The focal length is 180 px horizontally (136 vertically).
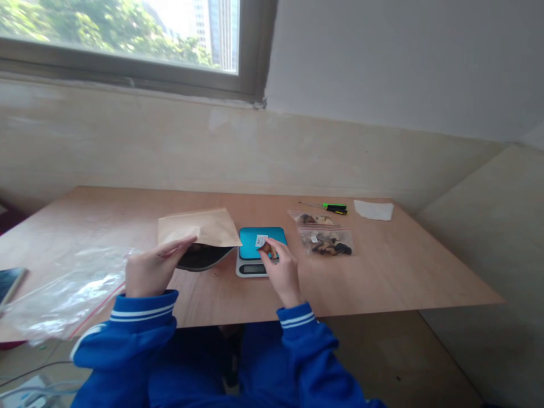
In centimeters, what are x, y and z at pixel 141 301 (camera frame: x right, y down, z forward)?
(-16.7, 16.7, 23.4)

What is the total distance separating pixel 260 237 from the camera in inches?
19.52

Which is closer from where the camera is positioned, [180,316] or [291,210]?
[180,316]

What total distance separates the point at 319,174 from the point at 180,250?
1.745 feet

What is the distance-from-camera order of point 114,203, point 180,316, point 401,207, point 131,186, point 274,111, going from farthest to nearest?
point 401,207 → point 131,186 → point 114,203 → point 274,111 → point 180,316

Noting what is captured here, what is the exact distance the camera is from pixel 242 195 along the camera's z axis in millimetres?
683

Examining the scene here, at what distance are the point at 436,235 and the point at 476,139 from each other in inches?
20.11

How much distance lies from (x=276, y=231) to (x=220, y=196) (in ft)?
0.94

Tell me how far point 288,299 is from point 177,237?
262 millimetres

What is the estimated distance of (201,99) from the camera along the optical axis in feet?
1.51

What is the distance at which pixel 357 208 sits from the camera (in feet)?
2.37

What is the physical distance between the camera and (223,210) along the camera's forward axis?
55.3cm

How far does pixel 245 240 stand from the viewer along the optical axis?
48.5cm

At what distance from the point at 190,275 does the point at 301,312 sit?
0.860 ft

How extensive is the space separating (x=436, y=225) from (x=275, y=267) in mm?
856

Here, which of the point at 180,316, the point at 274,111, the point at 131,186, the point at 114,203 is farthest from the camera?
the point at 131,186

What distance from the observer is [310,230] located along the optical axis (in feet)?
1.77

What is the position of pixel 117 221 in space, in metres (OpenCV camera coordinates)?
(-0.438, 0.065, 0.521)

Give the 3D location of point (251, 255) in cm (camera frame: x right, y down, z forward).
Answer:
(-5.0, 16.7, 44.2)

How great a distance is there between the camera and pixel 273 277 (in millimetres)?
332

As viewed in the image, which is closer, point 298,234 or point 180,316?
point 180,316

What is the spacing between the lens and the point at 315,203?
2.345ft
